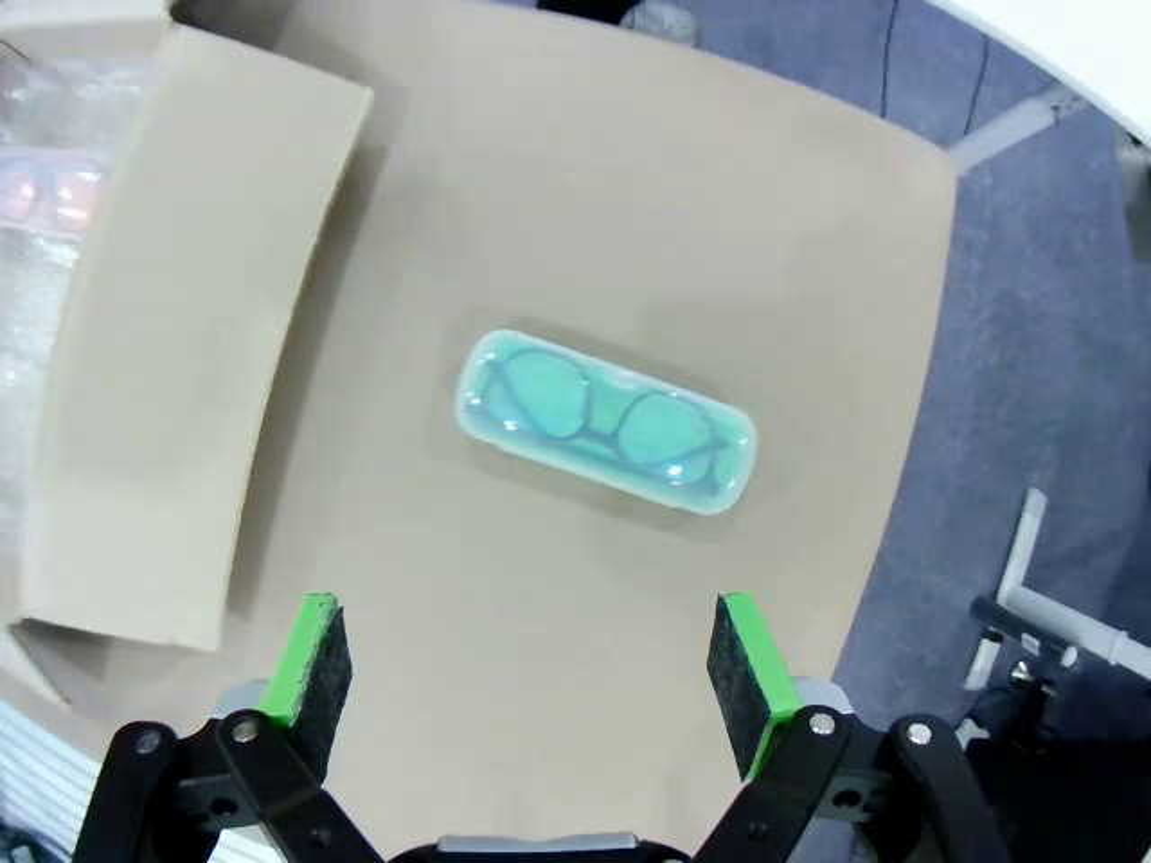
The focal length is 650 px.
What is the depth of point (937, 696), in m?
1.310
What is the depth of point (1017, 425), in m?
1.285
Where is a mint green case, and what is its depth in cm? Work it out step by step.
Position in the image: (581, 414)
Edges: (461, 374), (751, 472)
Size in pixels = sqrt((751 - 461)^2 + (472 - 374)^2) = 306 px
True size ≈ 16.2 cm
Distance from the camera = focal length * true size / size in pixels = 650 * 16.2 / 306 = 34.4 cm
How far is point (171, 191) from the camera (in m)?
0.272
